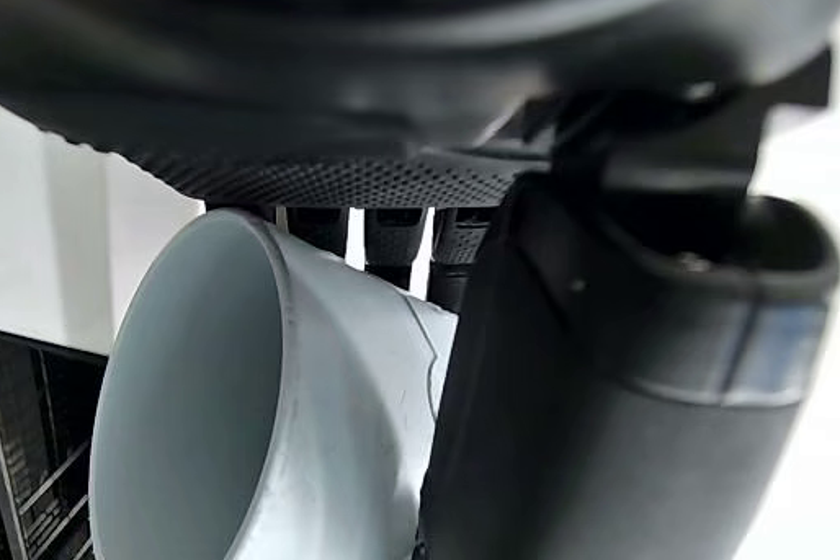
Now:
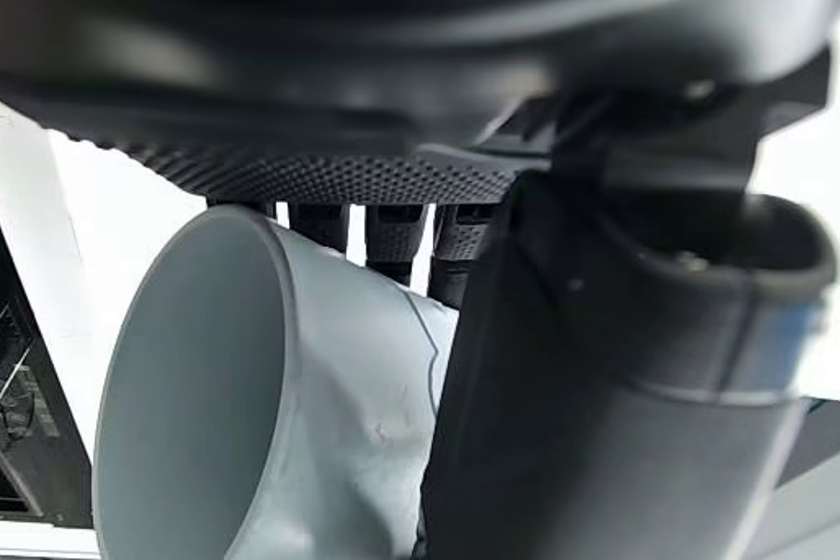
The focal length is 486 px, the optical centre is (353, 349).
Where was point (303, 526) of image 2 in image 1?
moved
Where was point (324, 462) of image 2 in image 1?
moved
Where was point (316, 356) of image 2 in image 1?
moved
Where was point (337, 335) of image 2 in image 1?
moved
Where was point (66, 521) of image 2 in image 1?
out of view
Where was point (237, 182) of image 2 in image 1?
on the gripper
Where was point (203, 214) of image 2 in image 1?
on the gripper
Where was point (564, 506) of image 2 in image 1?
on the gripper
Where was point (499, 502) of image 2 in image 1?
on the gripper
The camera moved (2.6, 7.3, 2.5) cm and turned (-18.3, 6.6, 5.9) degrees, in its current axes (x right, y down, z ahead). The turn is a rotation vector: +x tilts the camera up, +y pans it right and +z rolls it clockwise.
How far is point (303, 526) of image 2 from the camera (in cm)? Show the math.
In image 1: it moved, so can't triangulate
Depth ~ 7.5 cm
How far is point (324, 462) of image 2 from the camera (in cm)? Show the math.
In image 1: it moved, so can't triangulate
Depth ~ 7.4 cm
